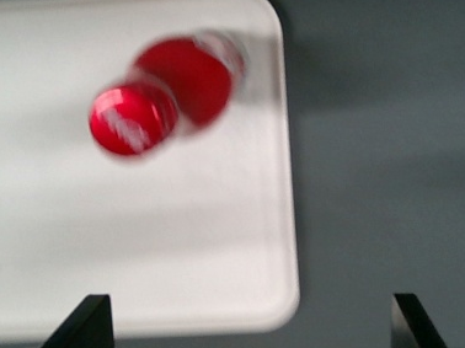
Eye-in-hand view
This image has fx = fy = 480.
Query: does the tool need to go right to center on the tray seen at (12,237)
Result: No.
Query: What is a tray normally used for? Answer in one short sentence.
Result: It is normally used for holding or carrying things.
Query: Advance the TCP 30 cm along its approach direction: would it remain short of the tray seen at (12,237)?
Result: No.
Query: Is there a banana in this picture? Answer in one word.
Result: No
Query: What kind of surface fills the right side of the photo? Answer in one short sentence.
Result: It is a plain, dark grey surface.
